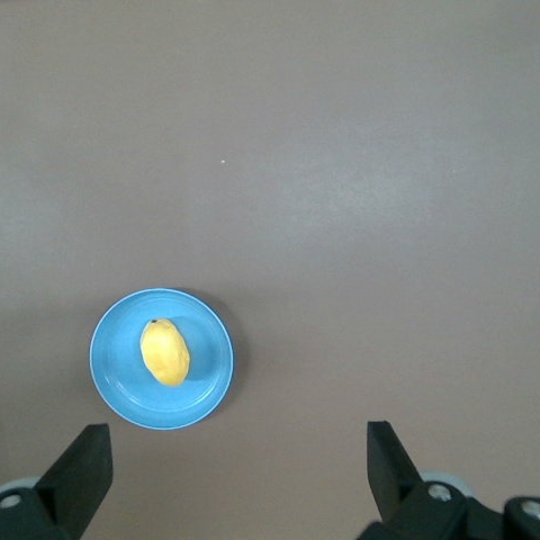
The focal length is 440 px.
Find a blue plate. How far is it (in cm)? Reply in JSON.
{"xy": [154, 405], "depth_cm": 61.0}
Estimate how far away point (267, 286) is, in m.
0.602
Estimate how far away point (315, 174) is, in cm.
58.8
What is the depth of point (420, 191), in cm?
58.6
